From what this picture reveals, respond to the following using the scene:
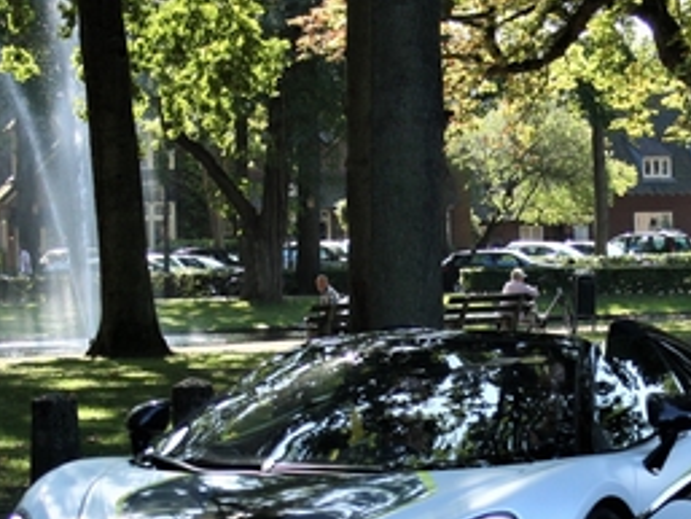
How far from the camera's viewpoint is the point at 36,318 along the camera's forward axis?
53012 mm

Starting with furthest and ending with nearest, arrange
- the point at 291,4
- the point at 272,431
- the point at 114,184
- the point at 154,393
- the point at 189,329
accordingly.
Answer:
the point at 291,4 → the point at 189,329 → the point at 114,184 → the point at 154,393 → the point at 272,431

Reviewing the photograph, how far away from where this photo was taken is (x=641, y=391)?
28.6 feet

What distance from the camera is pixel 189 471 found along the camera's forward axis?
807 cm

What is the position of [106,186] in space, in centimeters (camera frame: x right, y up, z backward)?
(-332, 100, -2911)

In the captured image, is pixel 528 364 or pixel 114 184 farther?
pixel 114 184

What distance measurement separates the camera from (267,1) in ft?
180

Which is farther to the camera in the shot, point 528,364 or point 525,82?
point 525,82

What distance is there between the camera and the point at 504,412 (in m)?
8.13

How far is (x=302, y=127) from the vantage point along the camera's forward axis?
59.6 metres

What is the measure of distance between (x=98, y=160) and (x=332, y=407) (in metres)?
21.2

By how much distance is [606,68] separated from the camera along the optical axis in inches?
1704

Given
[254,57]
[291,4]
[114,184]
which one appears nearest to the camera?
[114,184]

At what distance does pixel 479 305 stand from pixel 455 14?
8327mm

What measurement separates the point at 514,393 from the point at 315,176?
2124 inches

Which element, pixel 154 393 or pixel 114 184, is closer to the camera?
pixel 154 393

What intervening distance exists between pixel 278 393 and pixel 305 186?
54228 millimetres

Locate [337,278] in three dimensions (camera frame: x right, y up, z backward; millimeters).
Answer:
(-246, -581, -64186)

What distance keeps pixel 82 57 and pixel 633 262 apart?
128 feet

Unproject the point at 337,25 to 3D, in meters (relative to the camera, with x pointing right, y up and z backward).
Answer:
(-0.15, 4.48, -40.26)

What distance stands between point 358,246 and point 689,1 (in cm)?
1640

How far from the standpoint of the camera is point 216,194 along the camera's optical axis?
73.6 m

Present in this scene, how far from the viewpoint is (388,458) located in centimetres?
789
